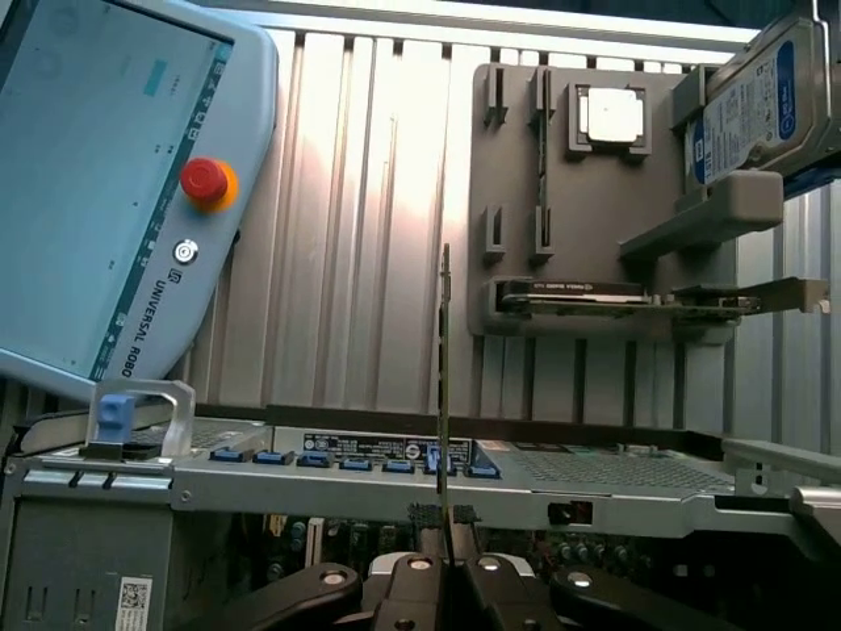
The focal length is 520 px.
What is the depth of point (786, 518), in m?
0.244
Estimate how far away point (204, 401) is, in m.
0.388
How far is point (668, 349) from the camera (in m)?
0.406
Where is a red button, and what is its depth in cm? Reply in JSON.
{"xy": [203, 176], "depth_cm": 34.3}
